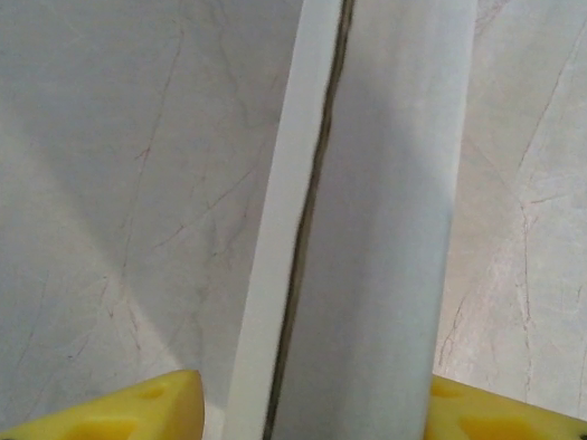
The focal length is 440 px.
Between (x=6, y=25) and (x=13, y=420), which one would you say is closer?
(x=13, y=420)

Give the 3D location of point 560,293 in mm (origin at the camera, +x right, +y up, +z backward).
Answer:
(123, -34, -201)

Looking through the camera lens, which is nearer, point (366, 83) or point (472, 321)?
point (366, 83)

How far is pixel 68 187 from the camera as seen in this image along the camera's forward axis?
0.199 m

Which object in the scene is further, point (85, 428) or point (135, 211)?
point (135, 211)

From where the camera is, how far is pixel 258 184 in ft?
0.665

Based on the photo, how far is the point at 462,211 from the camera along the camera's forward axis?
20.5 cm

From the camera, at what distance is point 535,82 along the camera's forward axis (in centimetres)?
21.4

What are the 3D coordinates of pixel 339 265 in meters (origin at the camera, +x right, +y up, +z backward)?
(0.008, -0.008, -0.073)

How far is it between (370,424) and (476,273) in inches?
5.89

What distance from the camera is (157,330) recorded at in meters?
0.192

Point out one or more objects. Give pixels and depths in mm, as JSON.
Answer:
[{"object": "doubled box wall", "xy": [371, 239], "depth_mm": 72}]

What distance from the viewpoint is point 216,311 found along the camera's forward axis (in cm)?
19.4

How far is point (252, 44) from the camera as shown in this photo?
21.2cm

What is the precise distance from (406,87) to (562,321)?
176mm

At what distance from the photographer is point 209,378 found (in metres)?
0.190

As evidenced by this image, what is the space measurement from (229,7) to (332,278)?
185 mm

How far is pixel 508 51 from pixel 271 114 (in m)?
0.121
